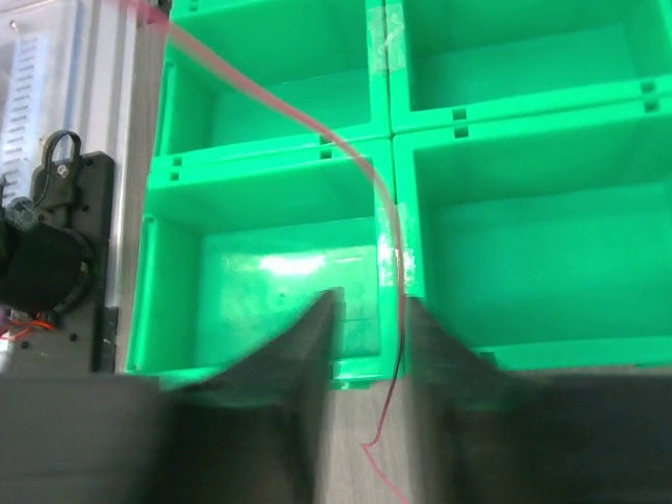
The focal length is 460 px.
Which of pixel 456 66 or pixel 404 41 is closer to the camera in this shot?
pixel 404 41

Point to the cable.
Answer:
(350, 147)

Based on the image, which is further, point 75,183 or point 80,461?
point 75,183

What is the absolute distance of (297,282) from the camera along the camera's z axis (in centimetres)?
30.8

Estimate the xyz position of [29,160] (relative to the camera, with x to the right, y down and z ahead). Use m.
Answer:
(-0.262, -0.079, 0.415)

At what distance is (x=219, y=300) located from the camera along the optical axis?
1.053ft

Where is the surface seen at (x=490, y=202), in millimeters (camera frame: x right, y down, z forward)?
(100, -32, 285)

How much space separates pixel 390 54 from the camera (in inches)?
9.70

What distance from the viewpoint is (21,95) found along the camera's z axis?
0.445 meters

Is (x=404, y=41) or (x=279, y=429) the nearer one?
(x=279, y=429)

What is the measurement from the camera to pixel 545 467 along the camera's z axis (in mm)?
33

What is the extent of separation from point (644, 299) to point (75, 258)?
1.216 ft

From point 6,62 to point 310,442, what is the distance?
21.05 inches

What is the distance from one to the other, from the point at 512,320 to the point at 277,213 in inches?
6.38

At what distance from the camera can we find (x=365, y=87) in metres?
0.335

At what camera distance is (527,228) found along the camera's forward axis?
274 millimetres

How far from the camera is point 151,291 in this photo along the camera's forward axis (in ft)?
0.948

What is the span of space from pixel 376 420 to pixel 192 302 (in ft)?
0.484
